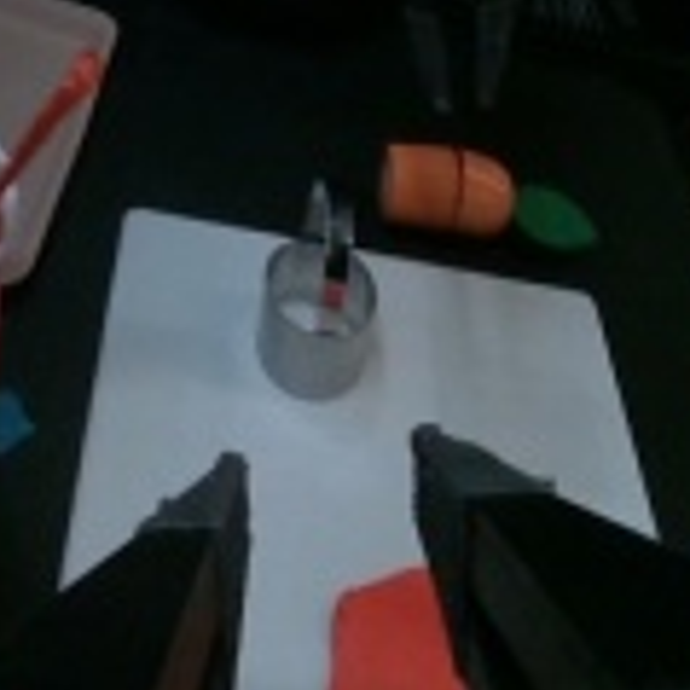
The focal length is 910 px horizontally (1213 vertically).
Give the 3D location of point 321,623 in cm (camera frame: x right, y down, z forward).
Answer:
(-0.9, 7.9, 34.2)

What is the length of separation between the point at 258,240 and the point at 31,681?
1.249 ft

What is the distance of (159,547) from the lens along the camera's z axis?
108 mm

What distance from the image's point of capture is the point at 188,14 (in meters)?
0.563

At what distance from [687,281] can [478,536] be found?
43.7 centimetres

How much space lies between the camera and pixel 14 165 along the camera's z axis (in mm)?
253

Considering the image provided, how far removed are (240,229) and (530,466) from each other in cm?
16.8

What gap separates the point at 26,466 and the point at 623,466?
0.263m

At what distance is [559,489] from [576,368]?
0.215ft

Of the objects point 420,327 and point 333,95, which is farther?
point 333,95

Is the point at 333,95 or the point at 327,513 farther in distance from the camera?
the point at 333,95

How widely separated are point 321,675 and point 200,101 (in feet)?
0.910

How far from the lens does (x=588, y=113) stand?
0.597m

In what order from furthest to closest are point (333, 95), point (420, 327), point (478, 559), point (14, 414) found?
point (333, 95), point (420, 327), point (14, 414), point (478, 559)

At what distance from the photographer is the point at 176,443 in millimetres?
375

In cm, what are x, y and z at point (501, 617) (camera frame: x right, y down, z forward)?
(1.9, 2.5, 11.0)

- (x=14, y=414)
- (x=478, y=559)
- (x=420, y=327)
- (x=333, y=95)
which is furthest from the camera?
(x=333, y=95)

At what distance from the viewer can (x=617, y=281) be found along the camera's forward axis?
501 mm

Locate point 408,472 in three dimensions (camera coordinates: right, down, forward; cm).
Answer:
(2.7, 4.1, 39.2)

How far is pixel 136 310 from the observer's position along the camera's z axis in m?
0.412

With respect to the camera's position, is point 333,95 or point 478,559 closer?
point 478,559

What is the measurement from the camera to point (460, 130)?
553 mm

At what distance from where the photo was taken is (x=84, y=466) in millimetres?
359
